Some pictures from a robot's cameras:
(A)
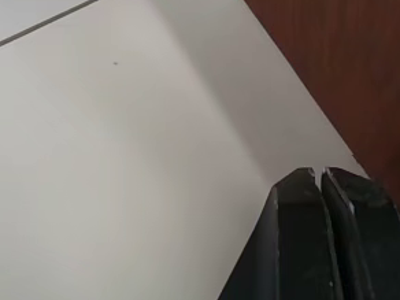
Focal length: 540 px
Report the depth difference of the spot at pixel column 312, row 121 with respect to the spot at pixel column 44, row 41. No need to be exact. -22mm
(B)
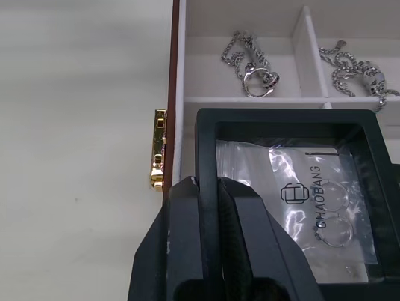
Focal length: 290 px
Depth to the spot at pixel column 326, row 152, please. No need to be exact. 117mm
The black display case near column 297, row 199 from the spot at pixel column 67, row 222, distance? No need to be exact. 123mm
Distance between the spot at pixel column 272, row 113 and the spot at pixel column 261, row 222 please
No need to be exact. 54mm
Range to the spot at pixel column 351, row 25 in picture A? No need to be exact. 98mm
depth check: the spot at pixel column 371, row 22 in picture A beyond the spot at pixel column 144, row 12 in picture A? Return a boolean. false
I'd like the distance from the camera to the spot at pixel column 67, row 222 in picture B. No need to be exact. 158mm
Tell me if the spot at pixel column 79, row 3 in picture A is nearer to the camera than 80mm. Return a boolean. false
